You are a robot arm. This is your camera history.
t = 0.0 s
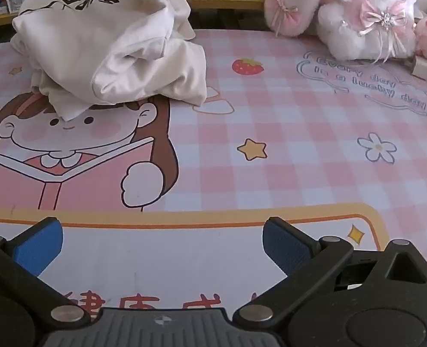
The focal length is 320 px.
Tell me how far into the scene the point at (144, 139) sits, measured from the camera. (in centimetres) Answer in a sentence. The depth of the point at (144, 139) is 27.5 cm.
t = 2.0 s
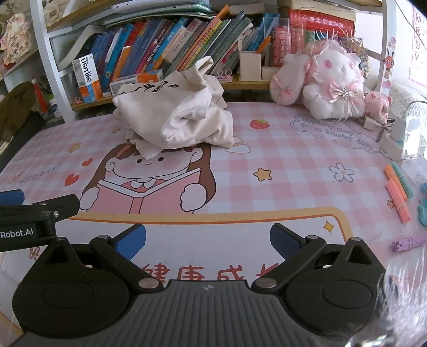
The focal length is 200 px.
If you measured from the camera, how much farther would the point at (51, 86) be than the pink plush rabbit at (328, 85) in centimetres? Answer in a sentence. How much farther the point at (51, 86) is than the pink plush rabbit at (328, 85) from the camera: 10.5 cm.
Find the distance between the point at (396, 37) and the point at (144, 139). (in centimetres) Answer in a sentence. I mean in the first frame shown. The Euclidean distance from the point at (396, 37) to the point at (144, 139) measures 35.2 cm.
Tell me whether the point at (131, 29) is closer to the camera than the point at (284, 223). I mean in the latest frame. no
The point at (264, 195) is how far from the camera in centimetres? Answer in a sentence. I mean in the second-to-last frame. The point at (264, 195) lies at roughly 24.3 cm from the camera.
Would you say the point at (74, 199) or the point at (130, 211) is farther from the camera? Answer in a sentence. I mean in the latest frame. For the point at (74, 199) versus the point at (130, 211), the deeper object is the point at (130, 211).
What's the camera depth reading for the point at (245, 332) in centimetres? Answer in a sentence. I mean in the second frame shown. The point at (245, 332) appears at a camera distance of 3.7 cm.
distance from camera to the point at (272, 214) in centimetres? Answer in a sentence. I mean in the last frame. The distance between the lens and the point at (272, 214) is 21.6 cm.
